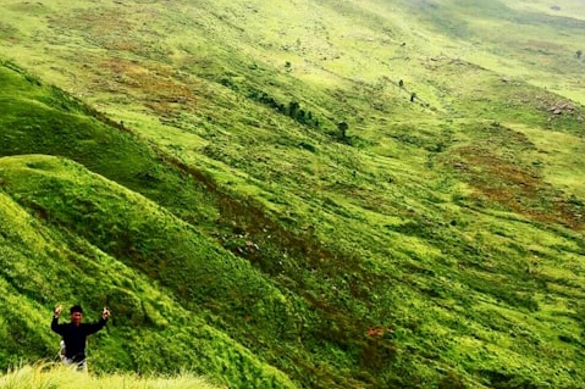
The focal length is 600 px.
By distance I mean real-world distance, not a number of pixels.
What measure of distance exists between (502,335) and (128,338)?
34.5 metres

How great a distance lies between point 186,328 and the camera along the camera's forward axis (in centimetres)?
2244

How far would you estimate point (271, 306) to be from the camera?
104ft

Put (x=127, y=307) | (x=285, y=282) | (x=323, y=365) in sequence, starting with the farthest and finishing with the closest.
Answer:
(x=285, y=282) > (x=323, y=365) > (x=127, y=307)

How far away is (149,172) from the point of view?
42181 millimetres

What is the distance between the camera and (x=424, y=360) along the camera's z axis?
3551 centimetres

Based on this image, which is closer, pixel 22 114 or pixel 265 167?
pixel 22 114

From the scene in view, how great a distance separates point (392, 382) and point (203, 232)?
14319 millimetres

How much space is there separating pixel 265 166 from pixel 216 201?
94.4ft

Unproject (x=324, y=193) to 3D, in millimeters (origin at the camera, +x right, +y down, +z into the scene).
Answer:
(3533, 70, 70712)

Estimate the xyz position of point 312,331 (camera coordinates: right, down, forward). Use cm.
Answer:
(101, 748, 3207)

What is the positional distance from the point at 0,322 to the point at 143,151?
30538 mm

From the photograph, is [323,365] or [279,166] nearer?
[323,365]

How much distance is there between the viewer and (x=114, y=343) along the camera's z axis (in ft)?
60.3

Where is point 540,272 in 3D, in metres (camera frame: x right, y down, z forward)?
(26.73, 8.72, 66.61)

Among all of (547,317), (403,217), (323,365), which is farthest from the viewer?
(403,217)

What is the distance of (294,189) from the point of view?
65.3 m

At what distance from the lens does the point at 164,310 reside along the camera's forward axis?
74.6ft

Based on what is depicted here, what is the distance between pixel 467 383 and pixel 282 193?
94.3ft

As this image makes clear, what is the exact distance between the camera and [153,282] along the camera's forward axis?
25.8 m

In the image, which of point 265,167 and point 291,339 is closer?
point 291,339

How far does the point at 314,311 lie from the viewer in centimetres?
3414

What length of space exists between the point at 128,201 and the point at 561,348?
1372 inches
